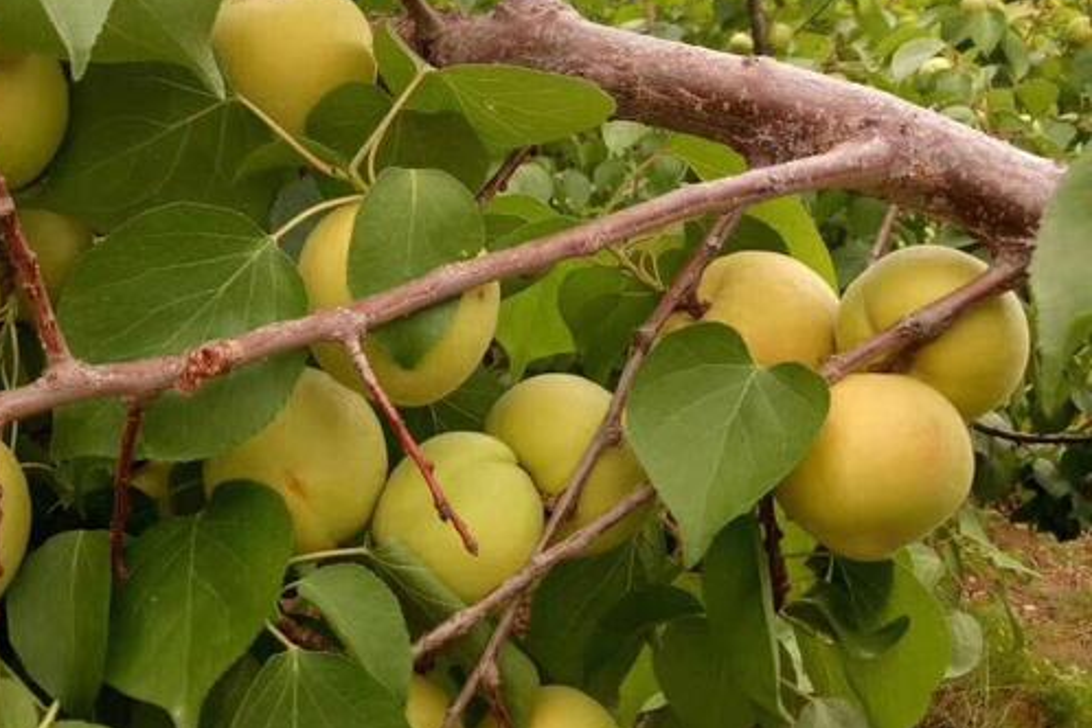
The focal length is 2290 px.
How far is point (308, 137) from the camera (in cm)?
49.8
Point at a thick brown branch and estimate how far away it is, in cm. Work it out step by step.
Location: (770, 112)
Opposite edges: (446, 16), (1051, 196)
Size in pixels = √((1051 - 446)² + (196 - 16)²) = 631 px
Real size ≈ 14.4 cm
Distance = focal length · real size / size in pixels = 2290 · 14.4 / 631 = 52.3 cm
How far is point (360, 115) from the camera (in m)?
0.492
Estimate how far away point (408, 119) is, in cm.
49.5
